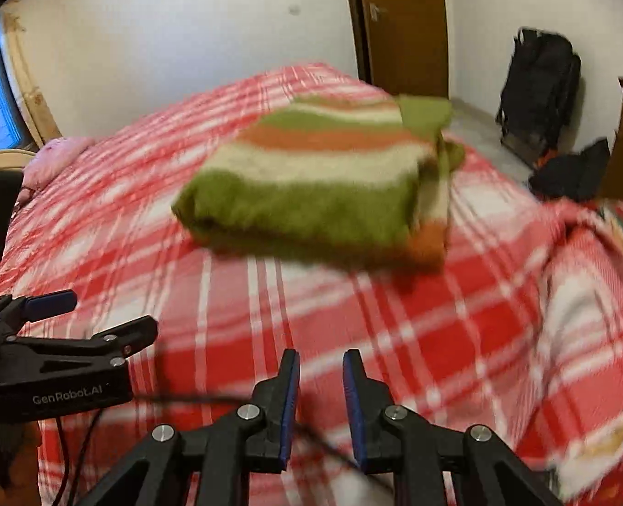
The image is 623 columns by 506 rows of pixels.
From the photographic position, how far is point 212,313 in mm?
183

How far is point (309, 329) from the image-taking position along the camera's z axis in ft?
0.534

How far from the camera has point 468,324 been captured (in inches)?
5.72

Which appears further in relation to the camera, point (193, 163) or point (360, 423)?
point (193, 163)

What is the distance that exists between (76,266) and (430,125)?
17.16 inches

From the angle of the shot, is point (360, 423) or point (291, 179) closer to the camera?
point (360, 423)

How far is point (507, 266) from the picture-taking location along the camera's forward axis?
16.4 centimetres

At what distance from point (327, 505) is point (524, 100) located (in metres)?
2.035

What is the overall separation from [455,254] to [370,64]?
7.770 feet

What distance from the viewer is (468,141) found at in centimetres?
166.0

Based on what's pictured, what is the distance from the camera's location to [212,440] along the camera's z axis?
6.0 centimetres

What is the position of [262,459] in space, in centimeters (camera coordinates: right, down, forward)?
(-1.4, 5.4, 5.9)

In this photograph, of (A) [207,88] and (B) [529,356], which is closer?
(B) [529,356]

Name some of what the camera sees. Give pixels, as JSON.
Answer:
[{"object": "door", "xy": [408, 27]}]

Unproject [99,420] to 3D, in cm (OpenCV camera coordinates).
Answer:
(-15.7, 11.4, 13.3)

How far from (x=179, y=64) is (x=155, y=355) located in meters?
2.396

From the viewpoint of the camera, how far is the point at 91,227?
34.0cm

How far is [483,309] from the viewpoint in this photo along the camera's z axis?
149 mm
